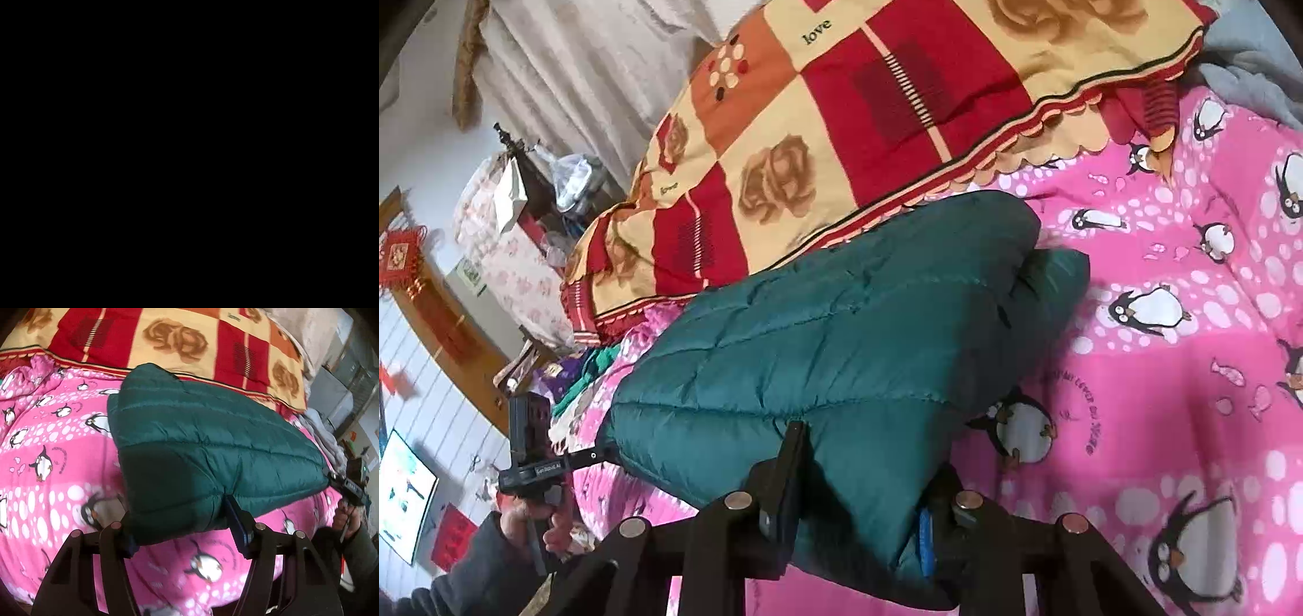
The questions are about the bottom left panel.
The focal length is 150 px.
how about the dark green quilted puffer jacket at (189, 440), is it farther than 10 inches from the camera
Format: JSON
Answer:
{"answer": false}
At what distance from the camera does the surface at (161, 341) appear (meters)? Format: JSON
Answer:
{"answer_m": 0.324}
